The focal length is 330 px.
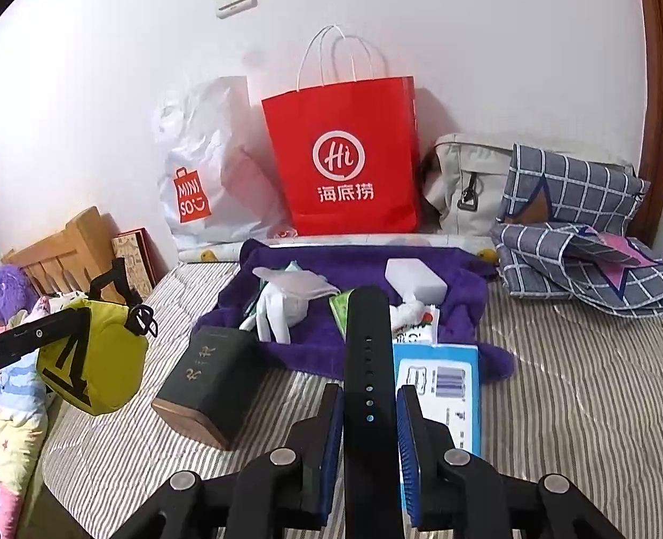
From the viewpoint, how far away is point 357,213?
55.4 centimetres

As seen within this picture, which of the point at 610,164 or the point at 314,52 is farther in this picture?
the point at 314,52

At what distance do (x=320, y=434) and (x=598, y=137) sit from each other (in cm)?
69.0

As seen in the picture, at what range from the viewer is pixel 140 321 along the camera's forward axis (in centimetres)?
18.4

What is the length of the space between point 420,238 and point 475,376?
0.882 ft

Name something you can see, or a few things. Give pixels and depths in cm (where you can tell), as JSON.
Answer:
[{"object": "blue packet", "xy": [441, 391], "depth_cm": 24.2}, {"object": "dark box", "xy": [209, 380], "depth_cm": 29.6}, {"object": "black strap", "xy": [369, 375], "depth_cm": 12.6}, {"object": "purple towel", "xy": [337, 343]}]

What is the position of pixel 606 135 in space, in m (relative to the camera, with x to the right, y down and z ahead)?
(0.508, -0.284, 0.429)

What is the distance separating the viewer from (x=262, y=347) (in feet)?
1.182

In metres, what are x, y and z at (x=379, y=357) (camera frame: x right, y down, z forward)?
(0.019, 0.036, 0.130)

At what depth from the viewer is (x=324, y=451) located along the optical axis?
0.078m

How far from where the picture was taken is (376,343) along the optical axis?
0.136 metres

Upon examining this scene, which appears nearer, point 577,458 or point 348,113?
point 577,458

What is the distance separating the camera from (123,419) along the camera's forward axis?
1.135 feet

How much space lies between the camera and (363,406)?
0.114 metres

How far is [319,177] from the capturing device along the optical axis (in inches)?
21.16

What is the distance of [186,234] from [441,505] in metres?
0.663

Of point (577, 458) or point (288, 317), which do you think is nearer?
point (577, 458)

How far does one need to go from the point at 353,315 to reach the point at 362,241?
1.192ft
